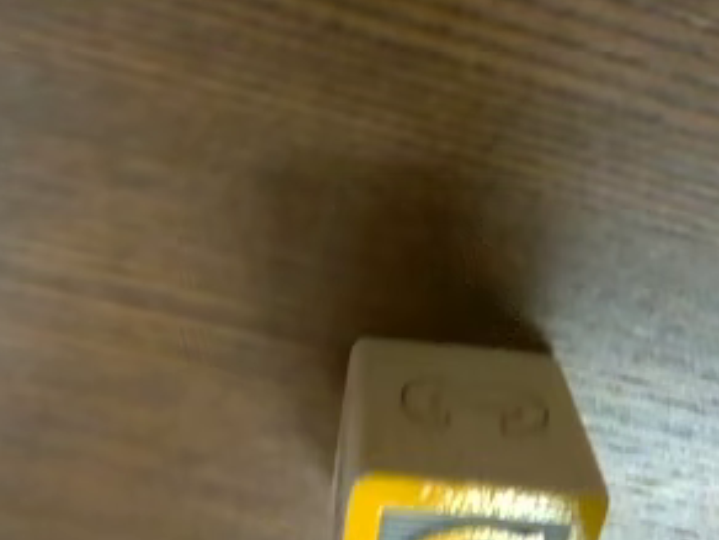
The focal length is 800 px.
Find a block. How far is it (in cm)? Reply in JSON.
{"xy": [469, 482], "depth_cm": 9.2}
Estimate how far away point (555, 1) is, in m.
0.091
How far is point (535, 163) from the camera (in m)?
0.101
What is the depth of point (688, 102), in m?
0.097
